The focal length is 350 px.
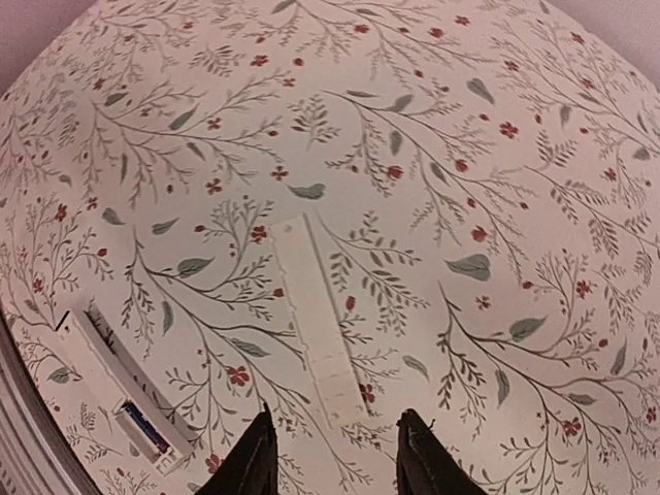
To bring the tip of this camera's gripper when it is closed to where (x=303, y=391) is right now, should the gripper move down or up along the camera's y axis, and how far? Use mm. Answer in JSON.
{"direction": "down", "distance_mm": 46}

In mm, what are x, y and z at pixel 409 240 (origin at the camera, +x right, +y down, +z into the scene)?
(55, -3, 243)

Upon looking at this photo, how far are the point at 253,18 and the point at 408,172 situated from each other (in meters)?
0.25

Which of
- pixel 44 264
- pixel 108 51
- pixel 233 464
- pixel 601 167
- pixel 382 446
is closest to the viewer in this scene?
pixel 233 464

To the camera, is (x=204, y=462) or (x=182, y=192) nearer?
(x=204, y=462)

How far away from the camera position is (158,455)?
199 mm

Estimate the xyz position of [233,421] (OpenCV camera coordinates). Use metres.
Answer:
(-0.069, 0.124, 0.221)

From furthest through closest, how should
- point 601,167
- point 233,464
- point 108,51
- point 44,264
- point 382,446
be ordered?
point 108,51
point 44,264
point 601,167
point 382,446
point 233,464

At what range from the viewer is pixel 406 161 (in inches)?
10.19

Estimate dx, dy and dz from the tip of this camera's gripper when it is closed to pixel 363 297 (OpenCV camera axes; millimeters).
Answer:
(20, -17, 142)

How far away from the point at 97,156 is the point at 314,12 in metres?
0.27

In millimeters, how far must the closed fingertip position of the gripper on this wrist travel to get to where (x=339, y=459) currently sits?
148

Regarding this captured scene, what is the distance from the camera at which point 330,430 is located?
21.4 centimetres

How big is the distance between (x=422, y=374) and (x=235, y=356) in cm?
12.9

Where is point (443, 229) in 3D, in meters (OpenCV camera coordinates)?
(0.080, -0.011, 0.243)

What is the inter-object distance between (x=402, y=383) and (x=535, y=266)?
12.8 centimetres

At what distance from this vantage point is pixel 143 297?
0.819ft

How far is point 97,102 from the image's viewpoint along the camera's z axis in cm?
31.5

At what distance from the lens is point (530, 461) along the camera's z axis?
7.58 inches

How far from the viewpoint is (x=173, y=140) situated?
28.5 cm

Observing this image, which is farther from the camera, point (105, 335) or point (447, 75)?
point (447, 75)

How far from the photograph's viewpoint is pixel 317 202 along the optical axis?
25.7cm

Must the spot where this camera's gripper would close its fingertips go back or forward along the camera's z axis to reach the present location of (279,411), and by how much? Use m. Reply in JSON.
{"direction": "forward", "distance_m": 0.127}

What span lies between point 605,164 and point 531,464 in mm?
258

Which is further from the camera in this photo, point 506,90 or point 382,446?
point 506,90

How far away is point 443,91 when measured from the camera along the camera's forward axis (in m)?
0.27

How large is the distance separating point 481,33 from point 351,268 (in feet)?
0.90
